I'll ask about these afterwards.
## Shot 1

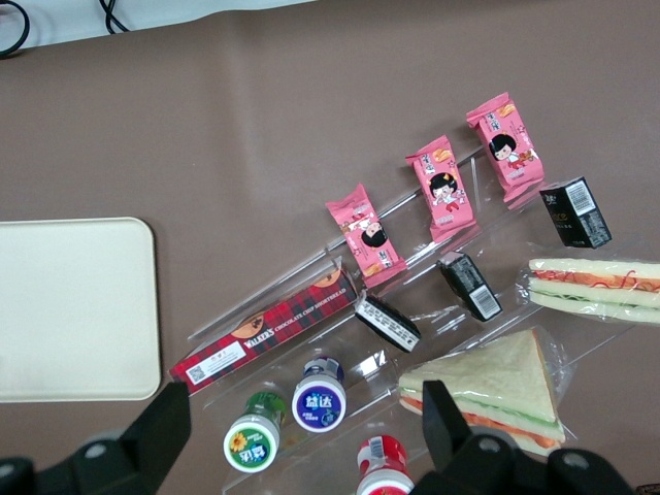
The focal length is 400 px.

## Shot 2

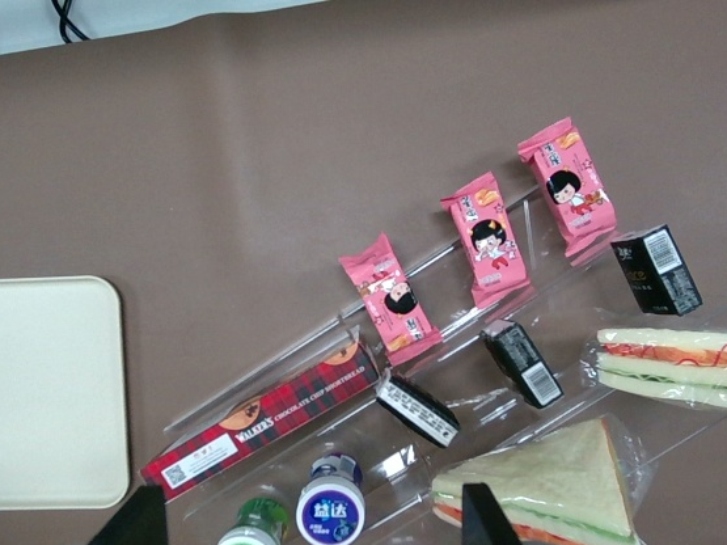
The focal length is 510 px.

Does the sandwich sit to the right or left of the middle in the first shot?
right

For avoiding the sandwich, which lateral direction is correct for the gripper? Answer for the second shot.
left

